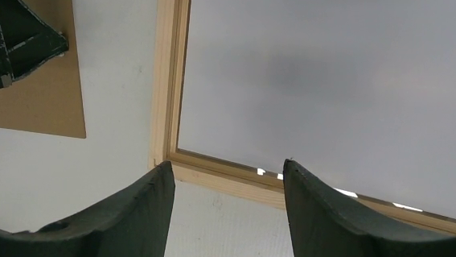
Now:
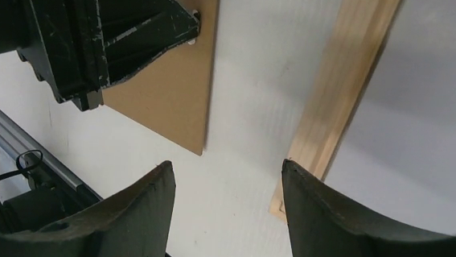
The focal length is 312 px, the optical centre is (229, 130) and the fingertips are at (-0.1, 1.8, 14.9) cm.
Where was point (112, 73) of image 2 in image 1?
[14, 72]
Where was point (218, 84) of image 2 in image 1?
[86, 84]
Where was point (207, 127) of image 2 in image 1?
[84, 118]
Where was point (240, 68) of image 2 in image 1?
[99, 70]
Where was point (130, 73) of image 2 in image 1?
[26, 72]
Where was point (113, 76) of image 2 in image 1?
[15, 74]
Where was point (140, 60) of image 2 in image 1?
[30, 65]
